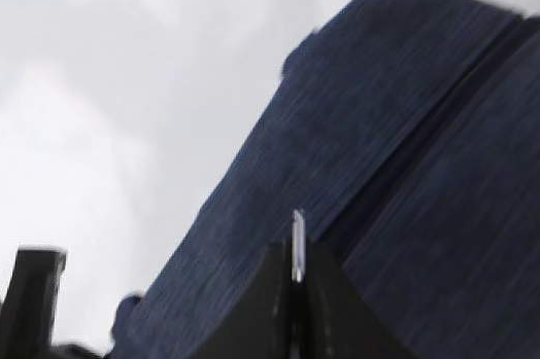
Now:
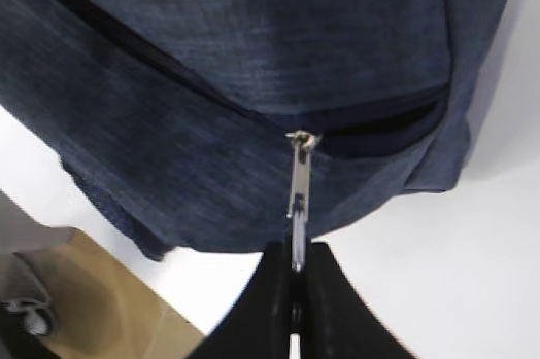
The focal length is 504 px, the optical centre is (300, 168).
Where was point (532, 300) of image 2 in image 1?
out of view
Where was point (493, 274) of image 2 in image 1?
out of view
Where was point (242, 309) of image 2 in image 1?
on the gripper
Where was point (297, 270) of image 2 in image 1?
on the gripper
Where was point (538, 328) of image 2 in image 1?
out of view
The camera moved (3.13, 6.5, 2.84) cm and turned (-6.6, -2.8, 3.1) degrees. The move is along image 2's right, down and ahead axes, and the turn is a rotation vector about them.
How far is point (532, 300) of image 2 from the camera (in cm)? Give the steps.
In image 1: out of view, so can't triangulate
Depth by eye ≈ 28.0 cm
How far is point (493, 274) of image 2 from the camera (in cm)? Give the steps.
In image 1: out of view, so can't triangulate
Depth by eye ≈ 29.0 cm
